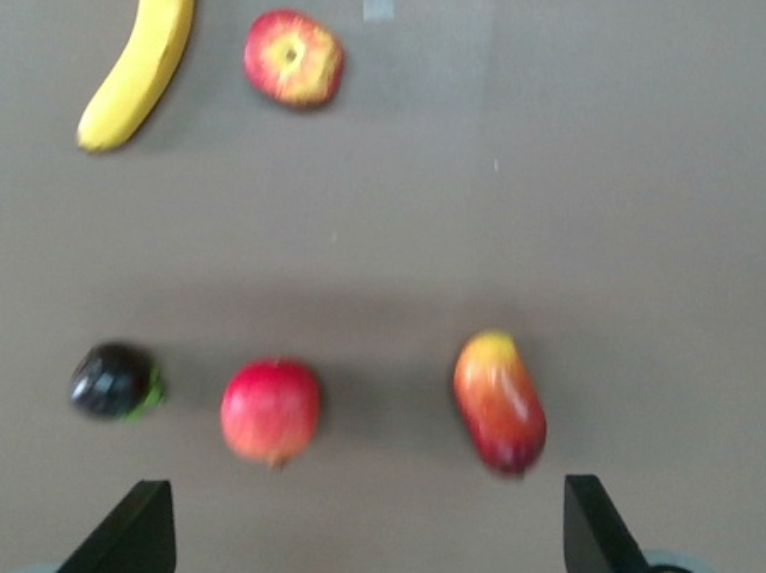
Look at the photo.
Suppose the banana at x=142, y=72 is centered in the frame; which way should the camera turn to center the apple at x=294, y=57 instead, right or left?
Right.
If this photo is mirrored horizontally, which side of the banana at x=142, y=72 will the apple at x=294, y=57 be on, right or left?
Left.
